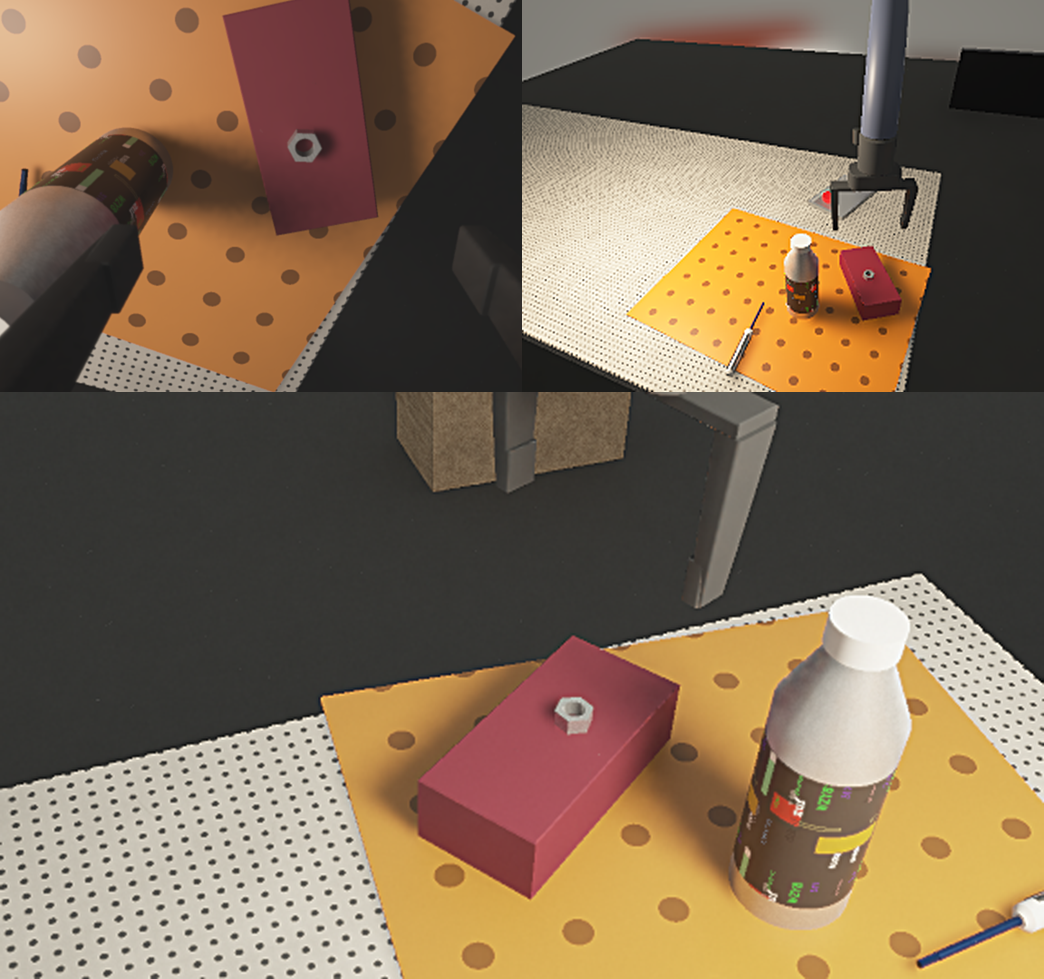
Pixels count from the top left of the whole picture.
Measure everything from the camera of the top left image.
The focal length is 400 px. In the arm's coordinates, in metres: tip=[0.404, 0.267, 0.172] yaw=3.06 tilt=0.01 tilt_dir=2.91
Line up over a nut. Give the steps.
Nut: at (303, 154)
Where the gripper would land: (290, 137)
Offset right in the picture ≈ 0.008 m
Offset up in the picture ≈ -0.009 m
Picture right, in the arm's axes = (cos(yaw), sin(yaw)) = (cos(3.06), sin(3.06)) = (-0.997, 0.082)
Picture up, in the arm's axes = (-sin(yaw), cos(yaw)) = (-0.082, -0.997)
Move = offset right · picture right + offset up · picture up = 0.008 · (-0.997, 0.082) + (-0.009) · (-0.082, -0.997) = (-0.007, 0.010) m
New position = tip + move = (0.404, 0.267) + (-0.007, 0.010) = (0.397, 0.277) m
Distance to move = √((-0.007)² + 0.010²) = 0.012 m
Lined up before moving (within 0.02 m)? 0.012 < 0.02, so yes
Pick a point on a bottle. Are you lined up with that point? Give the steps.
Bottle: at (57, 230)
Where the gripper would land: (290, 137)
Offset right in the picture ≈ -0.093 m
Offset up in the picture ≈ -0.014 m
Picture right, in the arm's axes = (cos(yaw), sin(yaw)) = (cos(3.06), sin(3.06)) = (-0.997, 0.082)
Picture up, in the arm's axes = (-sin(yaw), cos(yaw)) = (-0.082, -0.997)
Move = offset right · picture right + offset up · picture up = -0.093 · (-0.997, 0.082) + (-0.014) · (-0.082, -0.997) = (0.094, 0.006) m
New position = tip + move = (0.404, 0.267) + (0.094, 0.006) = (0.498, 0.273) m
Distance to move = √(0.094² + 0.006²) = 0.094 m
Lined up (within 0.02 m)? 0.094 ≥ 0.02, so no
